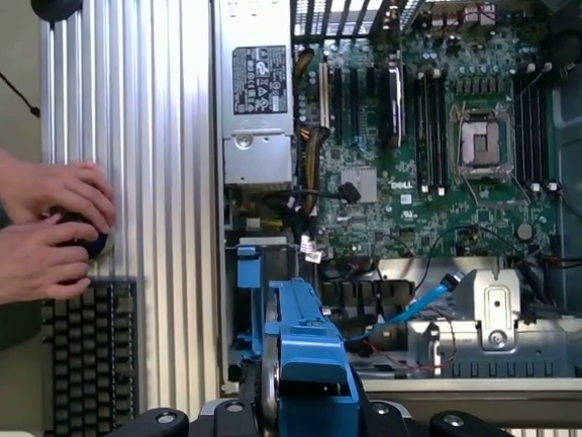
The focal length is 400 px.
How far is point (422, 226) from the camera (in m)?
0.509
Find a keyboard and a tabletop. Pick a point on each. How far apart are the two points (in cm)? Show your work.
Keyboard: at (89, 361), depth ≈ 51.4 cm
Tabletop: at (156, 179), depth ≈ 55.3 cm
Offset across the image ≈ 25.3 cm
Depth offset = 55.3 − 51.4 = 3.9 cm
Distance = √(offset across the image² + depth offset²) = √(25.3² + 3.9²) = 25.6 cm
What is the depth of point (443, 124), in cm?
50.4
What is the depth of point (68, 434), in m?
0.518
